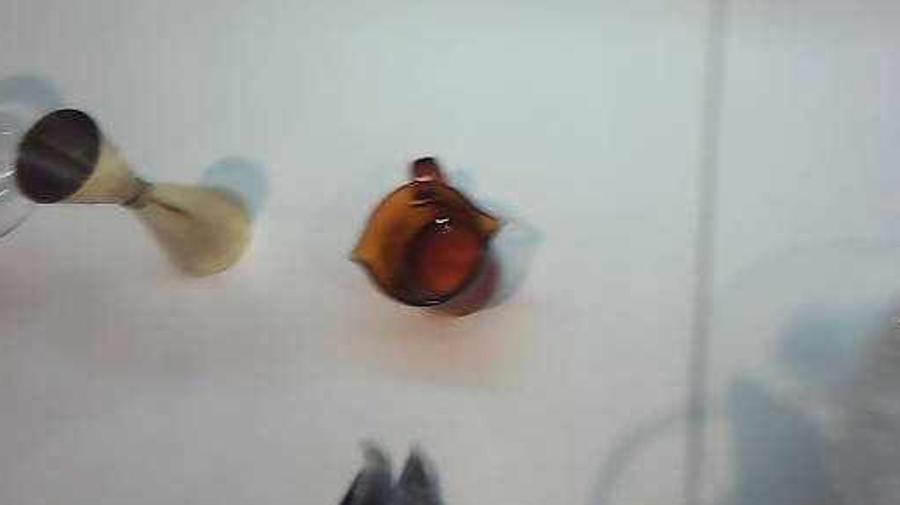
How far away is the small amber measuring cup @ [422, 249] from the hand's fingertips? (Unit: cm) No need to be exact. Write numbers in words. Thirty-two centimetres.
